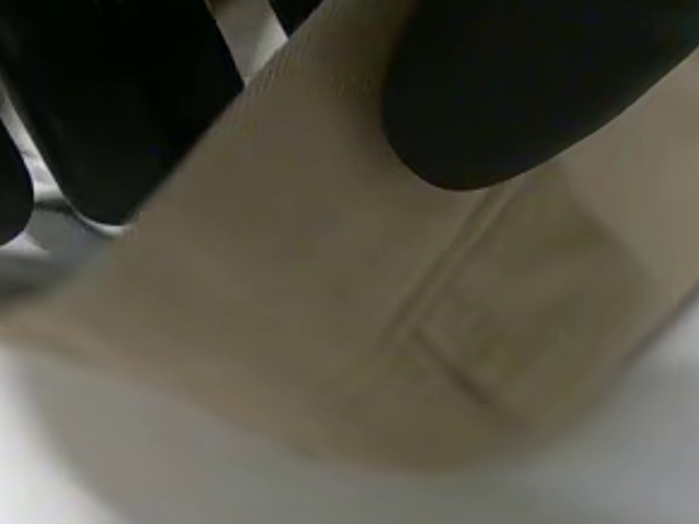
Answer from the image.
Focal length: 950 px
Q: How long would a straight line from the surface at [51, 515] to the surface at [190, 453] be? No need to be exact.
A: 4 cm
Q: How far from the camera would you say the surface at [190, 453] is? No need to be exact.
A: 18 cm
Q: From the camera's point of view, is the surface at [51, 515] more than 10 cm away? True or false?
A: true
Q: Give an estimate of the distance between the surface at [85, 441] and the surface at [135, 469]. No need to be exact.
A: 2 cm
